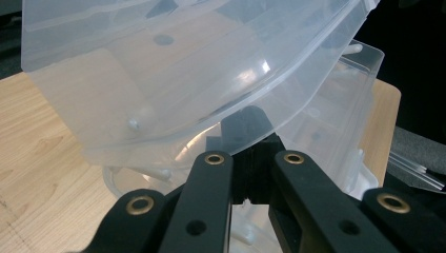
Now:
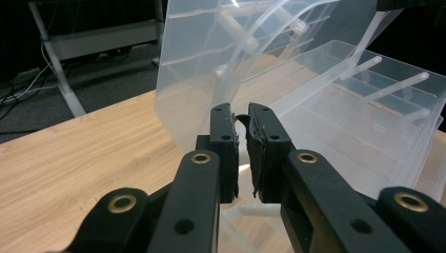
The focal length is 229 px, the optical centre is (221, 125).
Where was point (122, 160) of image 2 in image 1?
[25, 144]
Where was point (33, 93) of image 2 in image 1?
out of view
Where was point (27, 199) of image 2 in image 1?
out of view
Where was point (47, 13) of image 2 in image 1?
out of view
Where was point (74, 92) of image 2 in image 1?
out of view
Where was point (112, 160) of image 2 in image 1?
[9, 146]
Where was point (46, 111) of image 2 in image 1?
out of view
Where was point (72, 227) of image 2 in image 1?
out of view
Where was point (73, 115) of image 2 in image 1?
out of view
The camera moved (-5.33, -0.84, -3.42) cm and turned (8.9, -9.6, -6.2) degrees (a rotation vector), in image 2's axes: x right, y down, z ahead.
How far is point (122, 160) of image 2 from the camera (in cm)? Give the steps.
In image 1: (25, 144)
Lens distortion: small
Corrected for the turn = (25, 144) rotated by (-8.9, 9.6, 6.2) degrees = (78, 159)
Shift in x = 78 - 122 = -44 px
Pixels from centre = 78 - 221 = -143 px
Depth = (focal length * move right - pixels from centre * move ahead) / shift = (229 * (-5.33) - (-143) * (-3.42)) / (-44) = (-1220.57 - 489.06) / (-44) = -1709.63 / (-44) = 38.9 cm
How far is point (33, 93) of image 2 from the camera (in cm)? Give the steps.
In image 1: out of view, so can't triangulate
Depth ~ 155.0 cm
